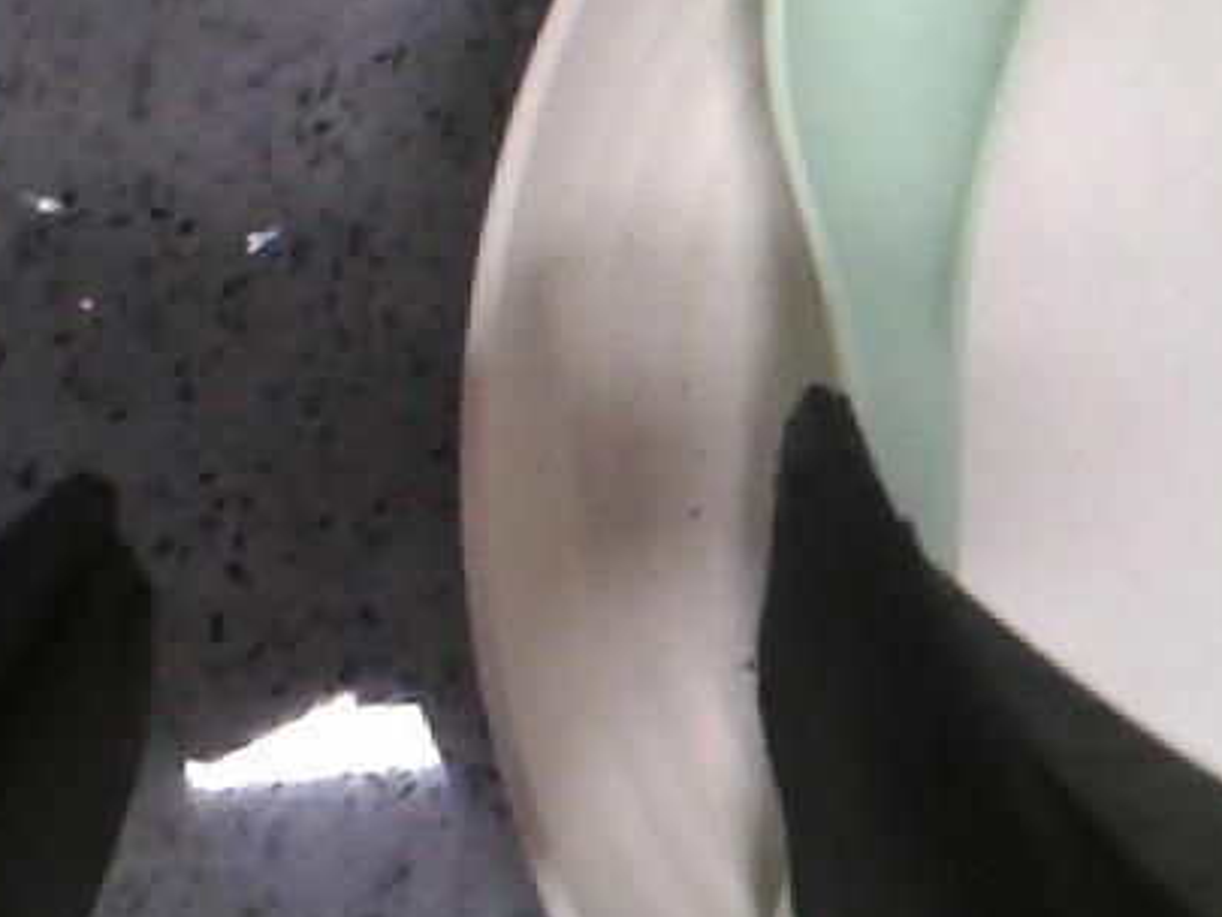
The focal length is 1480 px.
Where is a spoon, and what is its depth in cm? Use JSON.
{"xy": [912, 1], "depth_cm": 17.6}
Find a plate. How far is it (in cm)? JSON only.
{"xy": [565, 390], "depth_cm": 16.7}
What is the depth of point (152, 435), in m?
0.174
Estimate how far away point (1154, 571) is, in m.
0.200
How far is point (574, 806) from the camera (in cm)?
15.6
